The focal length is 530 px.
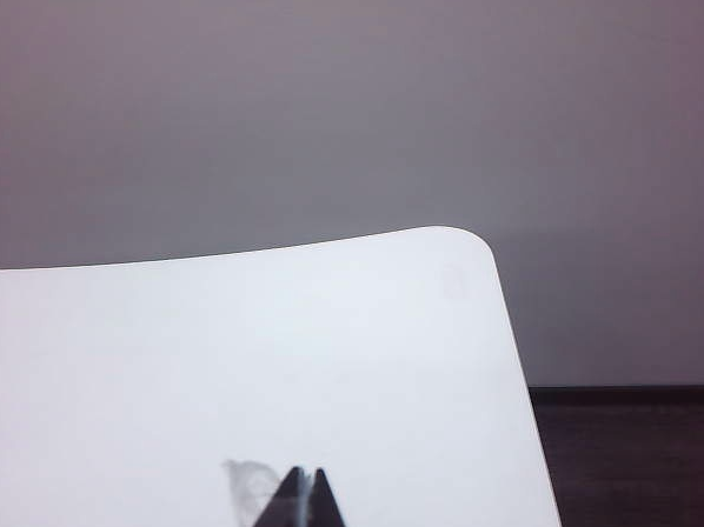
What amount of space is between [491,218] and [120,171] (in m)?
0.575

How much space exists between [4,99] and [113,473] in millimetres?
652

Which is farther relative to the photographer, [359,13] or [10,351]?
[359,13]

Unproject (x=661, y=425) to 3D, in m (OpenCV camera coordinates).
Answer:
(0.619, 0.324, 1.069)

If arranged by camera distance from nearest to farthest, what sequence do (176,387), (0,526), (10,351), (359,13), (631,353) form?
1. (0,526)
2. (176,387)
3. (10,351)
4. (359,13)
5. (631,353)

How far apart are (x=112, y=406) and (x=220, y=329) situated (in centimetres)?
9.1

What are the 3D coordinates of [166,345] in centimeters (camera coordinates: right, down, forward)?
(-14.2, 6.3, 41.3)

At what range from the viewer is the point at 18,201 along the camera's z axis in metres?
0.871

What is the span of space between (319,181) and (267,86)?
15.8cm

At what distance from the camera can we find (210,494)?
310mm

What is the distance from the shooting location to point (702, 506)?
0.941 meters

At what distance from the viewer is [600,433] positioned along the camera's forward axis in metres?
1.072

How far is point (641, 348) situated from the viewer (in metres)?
1.011

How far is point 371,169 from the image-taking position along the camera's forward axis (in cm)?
79.7

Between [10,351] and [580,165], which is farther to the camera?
[580,165]

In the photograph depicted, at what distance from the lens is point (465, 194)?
2.674ft

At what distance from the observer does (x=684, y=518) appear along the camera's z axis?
0.929 metres

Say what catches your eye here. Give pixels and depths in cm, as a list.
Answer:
- table [267,353]: 39.1 cm
